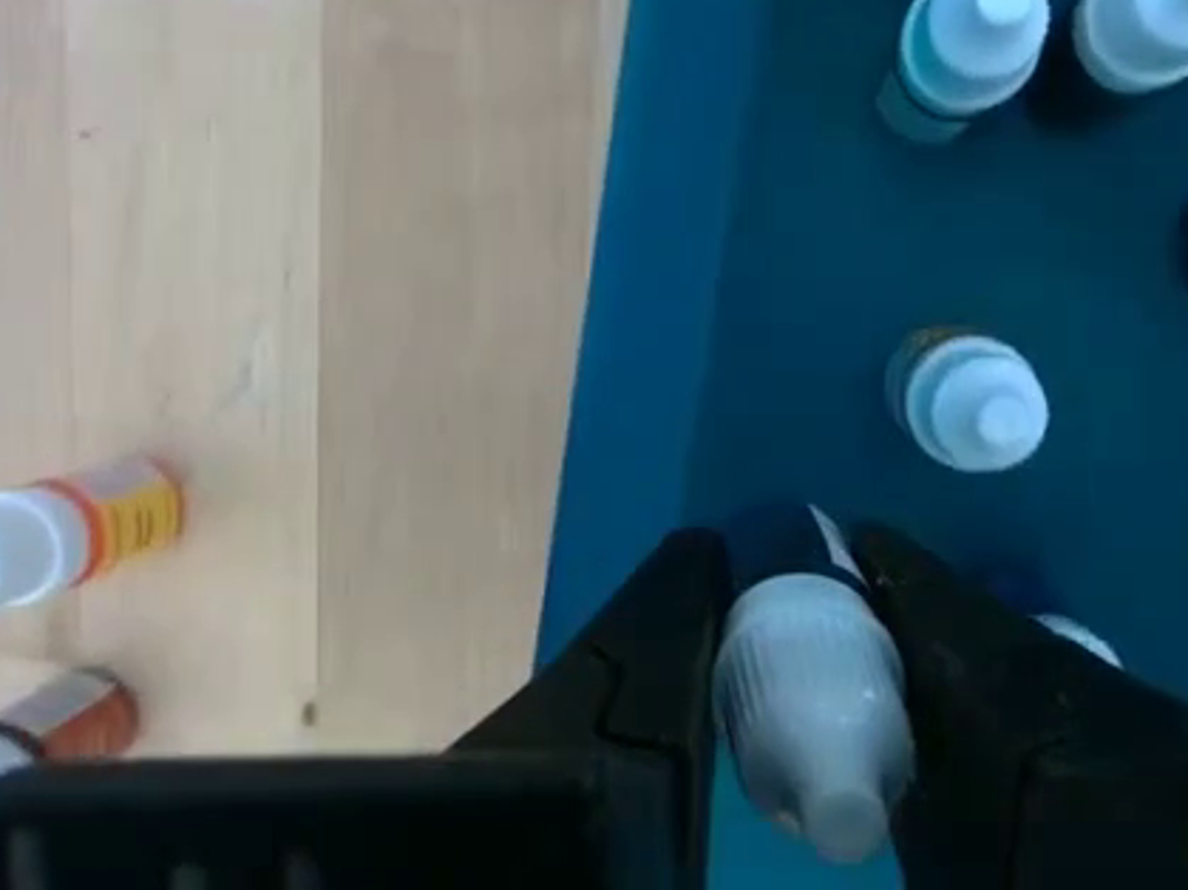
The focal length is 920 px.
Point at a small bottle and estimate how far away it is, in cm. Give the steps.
Position in the image: (41, 537)
Opposite edges: (15, 489), (42, 597)
Span in pixels = √((42 - 15)² + (597 - 489)²) = 111 px
True span ≈ 1.7 cm
Distance from the camera = focal length × true span / span in pixels = 920 × 1.7 / 111 = 14.1 cm
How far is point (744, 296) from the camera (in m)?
0.150
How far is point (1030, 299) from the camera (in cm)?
14.7
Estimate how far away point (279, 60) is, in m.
0.158
